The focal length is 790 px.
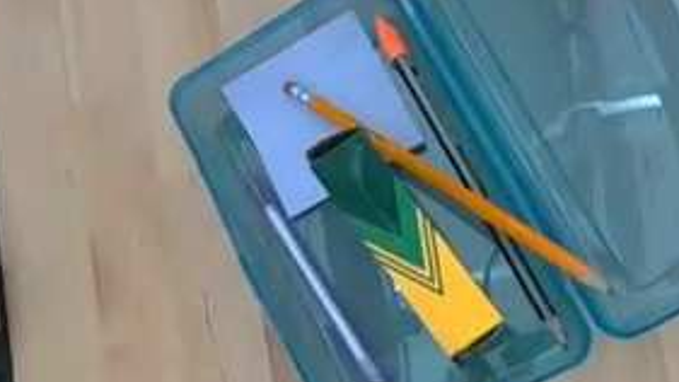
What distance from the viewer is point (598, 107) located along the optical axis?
37.0cm

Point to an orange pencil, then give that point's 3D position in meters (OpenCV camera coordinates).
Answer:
[474,204], at (0.059, 0.006, 0.343)

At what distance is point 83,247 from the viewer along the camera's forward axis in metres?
0.43

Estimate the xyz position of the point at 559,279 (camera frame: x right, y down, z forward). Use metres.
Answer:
(0.100, 0.040, 0.351)

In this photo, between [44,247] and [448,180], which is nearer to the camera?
[448,180]

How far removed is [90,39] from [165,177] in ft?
0.31

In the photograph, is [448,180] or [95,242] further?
[95,242]

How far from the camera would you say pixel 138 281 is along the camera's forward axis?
1.360 ft

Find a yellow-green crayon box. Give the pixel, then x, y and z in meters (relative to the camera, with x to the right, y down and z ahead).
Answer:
[416, 250], at (0.030, 0.024, 0.306)

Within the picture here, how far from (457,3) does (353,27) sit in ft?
0.18

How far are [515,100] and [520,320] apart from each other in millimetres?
104

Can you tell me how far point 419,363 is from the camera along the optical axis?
36.9 cm

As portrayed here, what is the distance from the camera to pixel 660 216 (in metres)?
0.34

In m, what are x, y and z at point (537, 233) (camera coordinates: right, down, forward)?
(0.083, 0.018, 0.327)

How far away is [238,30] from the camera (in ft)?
1.41

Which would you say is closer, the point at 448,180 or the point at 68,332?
the point at 448,180

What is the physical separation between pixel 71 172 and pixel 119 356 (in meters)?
0.11

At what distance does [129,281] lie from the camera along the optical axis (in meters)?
0.42

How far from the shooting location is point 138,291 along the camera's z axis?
0.41 m
